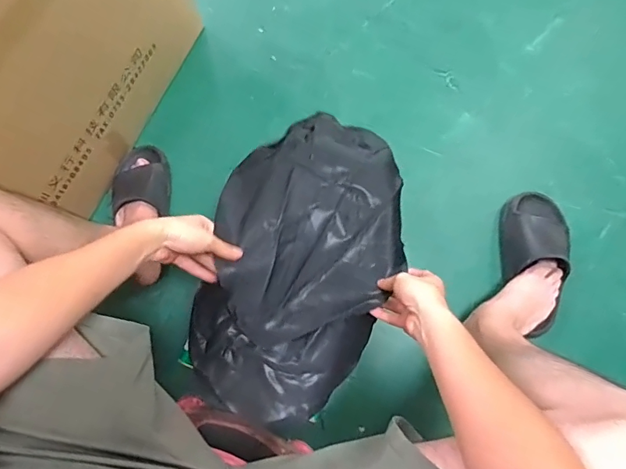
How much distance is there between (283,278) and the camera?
668 millimetres

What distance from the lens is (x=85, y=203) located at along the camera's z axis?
906 mm

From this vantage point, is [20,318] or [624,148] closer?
[20,318]

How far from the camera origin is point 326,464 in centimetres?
53.1

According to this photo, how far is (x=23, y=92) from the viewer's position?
57.8 centimetres

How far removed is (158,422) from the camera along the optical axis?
20.33 inches

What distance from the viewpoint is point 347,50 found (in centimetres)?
102.0

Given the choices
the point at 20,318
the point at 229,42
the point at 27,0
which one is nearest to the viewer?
the point at 20,318

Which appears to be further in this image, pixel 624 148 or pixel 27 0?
pixel 624 148

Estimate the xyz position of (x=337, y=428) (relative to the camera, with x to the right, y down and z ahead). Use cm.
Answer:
(4.7, 39.0, 89.5)

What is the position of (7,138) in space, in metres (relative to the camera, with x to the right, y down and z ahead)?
(-0.436, -0.137, 0.602)

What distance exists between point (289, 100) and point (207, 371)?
1.995 ft

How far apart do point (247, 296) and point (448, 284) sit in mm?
471

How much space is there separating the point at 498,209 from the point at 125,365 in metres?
0.799

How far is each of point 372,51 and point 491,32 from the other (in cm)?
28.9

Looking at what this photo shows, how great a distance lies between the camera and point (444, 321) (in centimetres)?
51.7

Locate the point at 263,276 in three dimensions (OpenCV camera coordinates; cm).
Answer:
(-7.4, 6.2, 65.2)

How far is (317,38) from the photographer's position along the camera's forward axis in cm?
102.0

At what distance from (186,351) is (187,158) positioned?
0.470m

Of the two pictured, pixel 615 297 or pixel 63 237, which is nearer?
pixel 63 237

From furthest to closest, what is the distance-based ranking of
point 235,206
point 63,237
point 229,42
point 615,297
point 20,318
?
point 229,42
point 615,297
point 235,206
point 63,237
point 20,318

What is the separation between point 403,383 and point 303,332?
1.076 ft

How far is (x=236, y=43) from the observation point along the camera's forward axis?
40.79 inches
